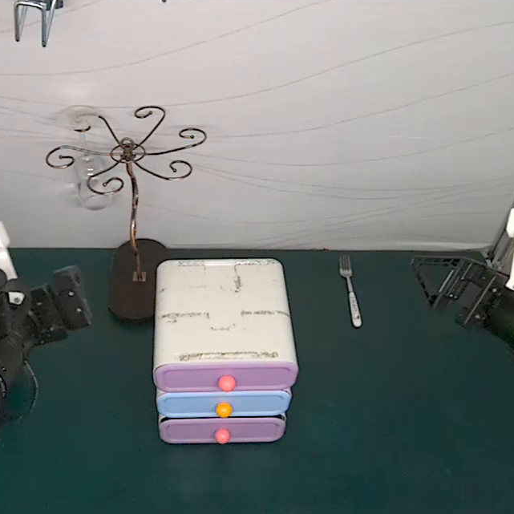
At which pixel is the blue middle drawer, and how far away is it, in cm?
(169, 404), 86.5 cm
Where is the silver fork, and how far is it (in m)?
(346, 262), 1.214 m
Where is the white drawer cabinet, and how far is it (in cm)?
(224, 309), 84.8 cm
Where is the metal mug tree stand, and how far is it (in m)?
(138, 270), 1.150 m
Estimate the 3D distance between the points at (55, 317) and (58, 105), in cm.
53.0
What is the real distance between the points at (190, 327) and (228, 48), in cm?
45.3
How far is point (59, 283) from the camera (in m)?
0.626
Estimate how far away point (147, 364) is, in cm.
80.6
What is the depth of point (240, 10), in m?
0.886
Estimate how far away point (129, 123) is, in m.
0.995
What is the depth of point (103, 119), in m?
0.987
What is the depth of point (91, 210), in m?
1.103
